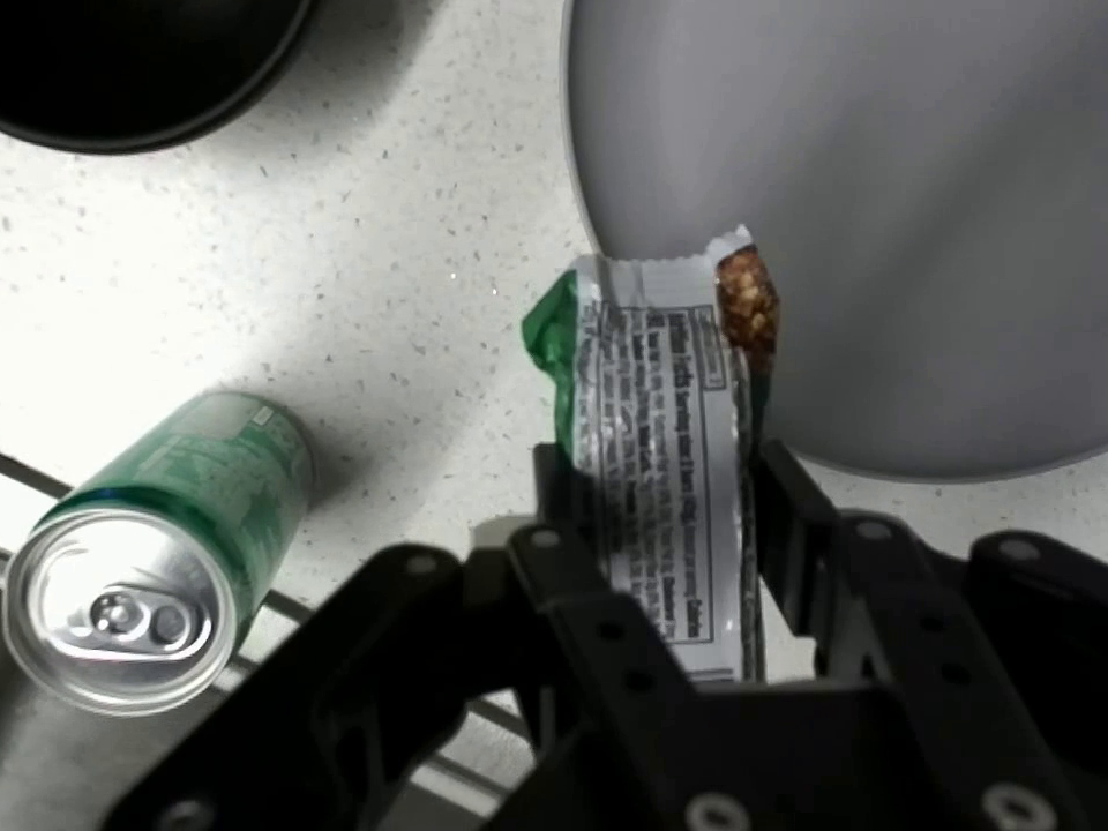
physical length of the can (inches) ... 4.1
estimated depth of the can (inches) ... 7.7
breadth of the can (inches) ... 2.0
